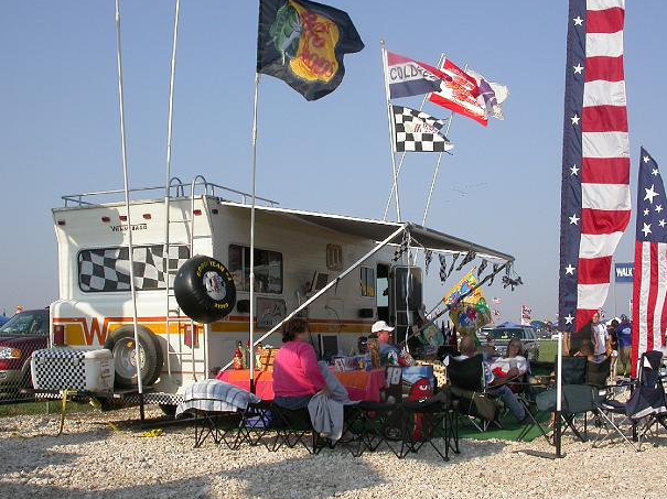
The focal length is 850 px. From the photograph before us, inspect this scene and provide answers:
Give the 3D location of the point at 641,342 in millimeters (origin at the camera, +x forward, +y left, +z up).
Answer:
(9406, -3431, -1033)

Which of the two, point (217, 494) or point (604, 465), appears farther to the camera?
point (604, 465)

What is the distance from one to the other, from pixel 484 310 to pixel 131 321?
10.9 meters

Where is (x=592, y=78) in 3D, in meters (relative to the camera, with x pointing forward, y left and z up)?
(8.41, -2.59, 1.71)

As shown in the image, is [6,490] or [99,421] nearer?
[6,490]

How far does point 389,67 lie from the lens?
13509 millimetres

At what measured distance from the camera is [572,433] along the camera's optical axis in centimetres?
916

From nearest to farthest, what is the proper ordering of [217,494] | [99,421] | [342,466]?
[217,494] → [342,466] → [99,421]

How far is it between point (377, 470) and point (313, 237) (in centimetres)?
469

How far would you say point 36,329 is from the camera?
1301 cm

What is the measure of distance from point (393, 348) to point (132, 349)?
2911mm

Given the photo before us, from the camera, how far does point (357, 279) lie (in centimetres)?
1242

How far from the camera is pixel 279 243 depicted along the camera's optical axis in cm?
1043

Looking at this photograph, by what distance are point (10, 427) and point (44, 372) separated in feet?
4.08

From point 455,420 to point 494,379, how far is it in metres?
1.76

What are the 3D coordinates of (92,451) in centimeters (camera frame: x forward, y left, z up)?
(784, 222, -186)

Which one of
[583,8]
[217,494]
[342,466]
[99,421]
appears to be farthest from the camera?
[99,421]

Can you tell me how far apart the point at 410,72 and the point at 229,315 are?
6083mm

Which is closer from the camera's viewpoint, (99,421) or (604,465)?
(604,465)

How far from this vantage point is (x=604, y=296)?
26.1 ft

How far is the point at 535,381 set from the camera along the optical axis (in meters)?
10.5

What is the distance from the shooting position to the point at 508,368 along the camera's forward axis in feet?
32.3

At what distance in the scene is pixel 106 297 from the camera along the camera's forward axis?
985 cm
